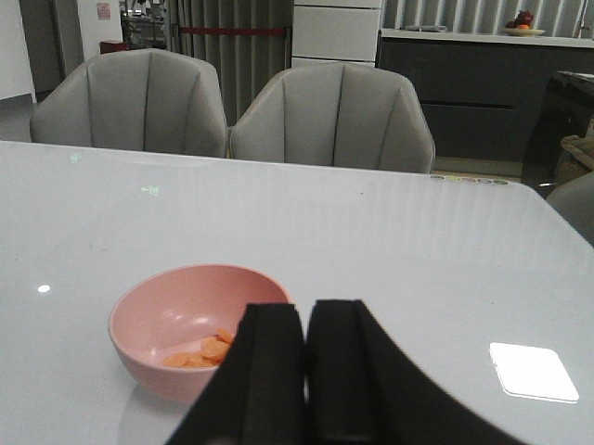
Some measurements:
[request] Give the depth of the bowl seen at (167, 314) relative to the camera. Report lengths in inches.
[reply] roughly 15.2 inches
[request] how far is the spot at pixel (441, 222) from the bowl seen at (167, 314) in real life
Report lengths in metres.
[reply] roughly 0.428 metres
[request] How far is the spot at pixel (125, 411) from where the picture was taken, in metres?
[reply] roughly 0.329 metres
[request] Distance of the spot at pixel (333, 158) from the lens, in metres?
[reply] roughly 1.174 metres
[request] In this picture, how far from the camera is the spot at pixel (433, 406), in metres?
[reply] roughly 0.072 metres
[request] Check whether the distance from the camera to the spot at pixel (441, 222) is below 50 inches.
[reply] yes
